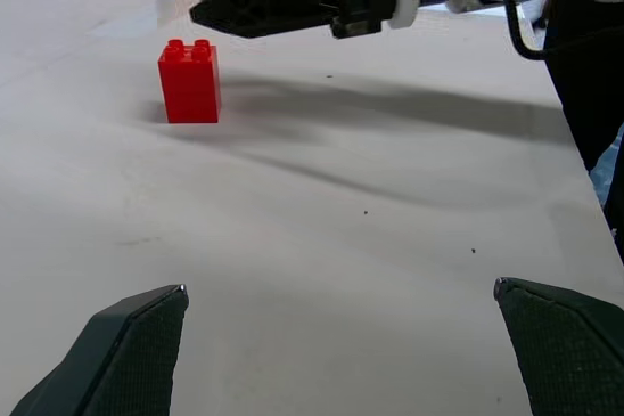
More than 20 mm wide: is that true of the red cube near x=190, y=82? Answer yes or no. Yes.
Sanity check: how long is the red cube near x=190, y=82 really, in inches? 1.8 in.
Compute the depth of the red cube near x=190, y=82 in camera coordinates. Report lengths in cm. 25.6 cm.
